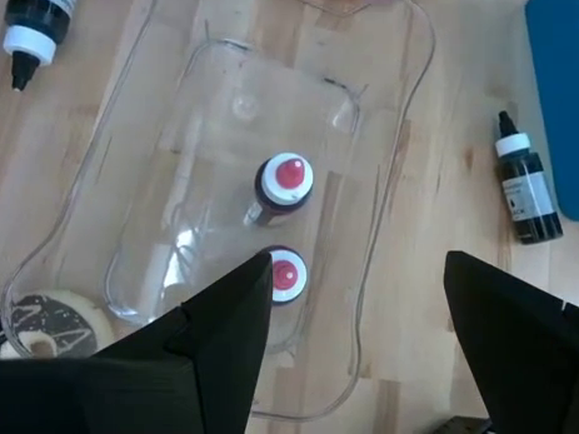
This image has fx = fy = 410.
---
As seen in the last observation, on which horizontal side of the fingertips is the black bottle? right
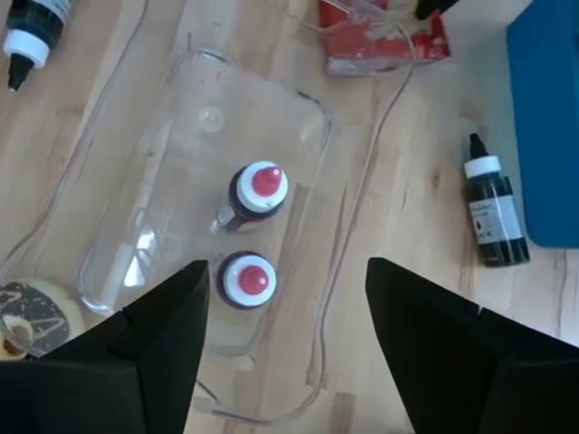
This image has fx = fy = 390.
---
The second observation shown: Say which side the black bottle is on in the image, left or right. right
